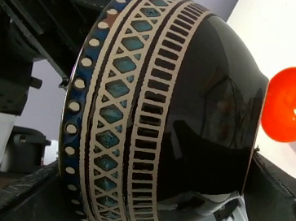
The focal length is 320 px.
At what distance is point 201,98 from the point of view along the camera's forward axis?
0.106 meters

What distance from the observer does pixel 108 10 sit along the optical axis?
0.374ft

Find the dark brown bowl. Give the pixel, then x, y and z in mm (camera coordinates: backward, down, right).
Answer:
[170,108], at (-103, -1, 7)

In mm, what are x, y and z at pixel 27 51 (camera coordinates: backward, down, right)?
(-274, -49, -99)

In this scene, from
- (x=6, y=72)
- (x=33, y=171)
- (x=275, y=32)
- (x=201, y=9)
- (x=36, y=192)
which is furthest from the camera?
(x=275, y=32)

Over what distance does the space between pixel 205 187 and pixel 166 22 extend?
59 millimetres

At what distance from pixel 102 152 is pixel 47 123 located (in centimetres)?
80.4

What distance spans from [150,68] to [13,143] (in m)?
0.467

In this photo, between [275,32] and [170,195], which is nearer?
[170,195]

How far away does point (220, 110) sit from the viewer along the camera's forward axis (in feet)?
0.357

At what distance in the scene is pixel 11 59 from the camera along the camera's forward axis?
30.8cm

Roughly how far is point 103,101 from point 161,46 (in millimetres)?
26

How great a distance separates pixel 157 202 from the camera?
0.110m

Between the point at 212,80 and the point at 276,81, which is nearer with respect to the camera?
the point at 212,80

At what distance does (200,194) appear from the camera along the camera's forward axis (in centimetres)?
11.3

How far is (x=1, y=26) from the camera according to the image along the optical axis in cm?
27.4

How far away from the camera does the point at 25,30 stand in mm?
206

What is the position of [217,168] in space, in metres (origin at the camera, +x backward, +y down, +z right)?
(-0.112, 0.021, 0.025)
